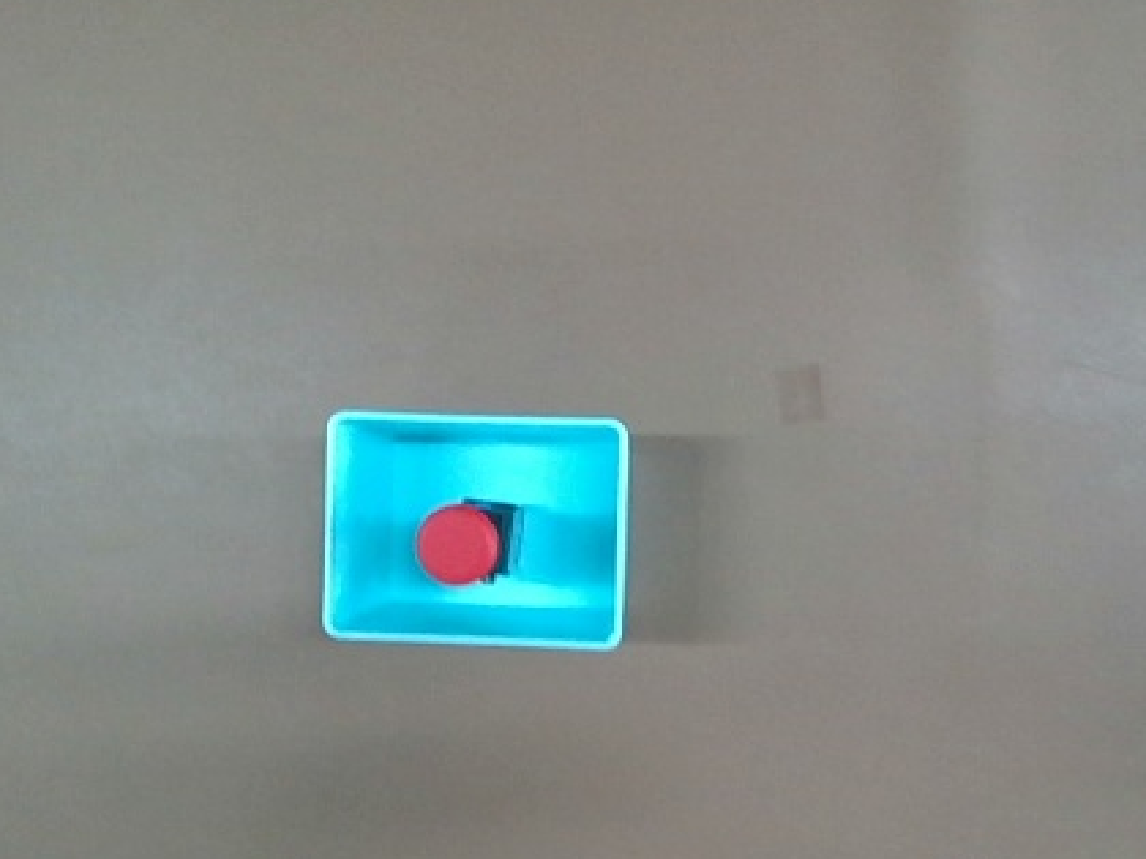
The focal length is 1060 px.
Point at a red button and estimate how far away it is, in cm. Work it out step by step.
Pixel: (459, 538)
Opposite edges: (418, 545), (500, 545)
Apparent span = 500 − 418 = 82 px
True span ≈ 3.8 cm
Distance from the camera = focal length × true span ÷ apparent span = 1060 × 3.8 ÷ 82 = 49.1 cm
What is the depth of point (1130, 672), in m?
0.555
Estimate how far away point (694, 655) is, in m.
0.565
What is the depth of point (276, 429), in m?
0.573
